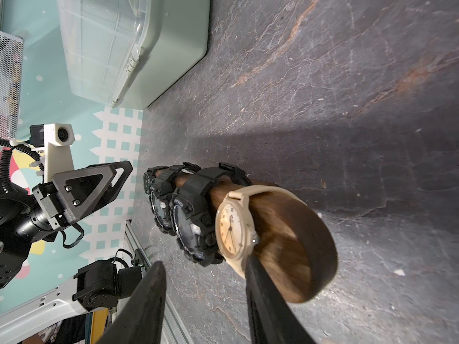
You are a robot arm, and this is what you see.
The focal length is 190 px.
If an ultrasonic sensor beside the lens pinged both, which echo would return last: the black watch @ column 161, row 185 or the beige watch @ column 236, row 234? the black watch
If the gripper were directly over the black watch @ column 161, row 185 but should be over the beige watch @ column 236, row 234, which way should it shift to correct the error, left or right? right
If this photo were flipped top to bottom, would the black watch @ column 161, row 185 appear to the right or left of the beige watch @ column 236, row 234? left
Raising the minimum range of a depth filter until one of the beige watch @ column 236, row 234 or the black watch @ column 161, row 185 is dropped, which goes first? the beige watch
